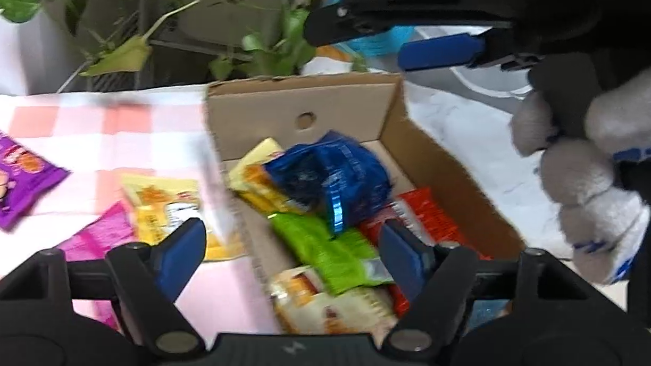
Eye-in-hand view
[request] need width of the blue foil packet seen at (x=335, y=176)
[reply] 67 mm
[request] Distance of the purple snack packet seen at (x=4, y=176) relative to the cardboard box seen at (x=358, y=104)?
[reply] 326 mm
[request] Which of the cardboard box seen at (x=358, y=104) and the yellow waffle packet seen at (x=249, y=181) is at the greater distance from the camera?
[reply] The cardboard box
